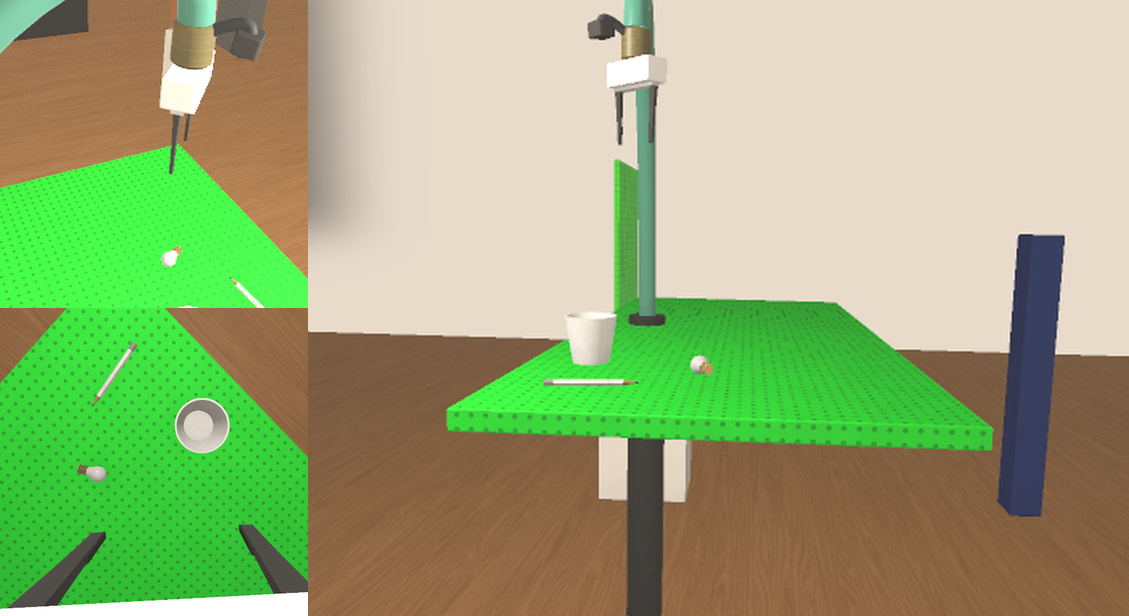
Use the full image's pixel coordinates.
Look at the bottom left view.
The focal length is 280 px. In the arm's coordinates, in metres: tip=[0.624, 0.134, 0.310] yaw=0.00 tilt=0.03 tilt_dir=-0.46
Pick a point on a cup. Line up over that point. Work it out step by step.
Cup: at (202, 425)
Spot straight below the gripper: (175, 456)
Error right in the image ≈ 0.053 m
Error up in the image ≈ 0.055 m
Image right, in the arm's axes = (cos(yaw), sin(yaw)) = (cos(0.00), sin(0.00)) = (1.000, 0.000)
Image up, in the arm's axes = (-sin(yaw), cos(yaw)) = (0.000, 1.000)
Move = error right × image right + error up × image up = 0.053 × (1.000, 0.000) + 0.055 × (0.000, 1.000) = (0.053, 0.055) m
Target = tip + move = (0.624, 0.134) + (0.053, 0.055) = (0.677, 0.189) m
Distance to move = √(0.053² + 0.055²) = 0.076 m
Lined up already (within 0.02 m)? 0.076 ≥ 0.02, so no
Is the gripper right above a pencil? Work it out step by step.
Pencil: at (115, 372)
Spot straight below the gripper: (175, 456)
Error right in the image ≈ -0.094 m
Error up in the image ≈ 0.154 m
Image right, in the arm's axes = (cos(yaw), sin(yaw)) = (cos(0.00), sin(0.00)) = (1.000, 0.000)
Image up, in the arm's axes = (-sin(yaw), cos(yaw)) = (0.000, 1.000)
Move = error right × image right + error up × image up = -0.094 × (1.000, 0.000) + 0.154 × (0.000, 1.000) = (-0.094, 0.154) m
Target = tip + move = (0.624, 0.134) + (-0.094, 0.154) = (0.530, 0.288) m
Distance to move = √((-0.094)² + 0.154²) = 0.180 m
Lined up (within 0.02 m)? 0.180 ≥ 0.02, so no
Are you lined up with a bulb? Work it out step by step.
Bulb: at (92, 472)
Spot straight below the gripper: (175, 456)
Error right in the image ≈ -0.145 m
Error up in the image ≈ -0.017 m
Image right, in the arm's axes = (cos(yaw), sin(yaw)) = (cos(0.00), sin(0.00)) = (1.000, 0.000)
Image up, in the arm's axes = (-sin(yaw), cos(yaw)) = (0.000, 1.000)
Move = error right × image right + error up × image up = -0.145 × (1.000, 0.000) + (-0.017) × (0.000, 1.000) = (-0.145, -0.017) m
Target = tip + move = (0.624, 0.134) + (-0.145, -0.017) = (0.479, 0.117) m
Distance to move = √((-0.145)² + (-0.017)²) = 0.146 m
Lined up (within 0.02 m)? 0.146 ≥ 0.02, so no
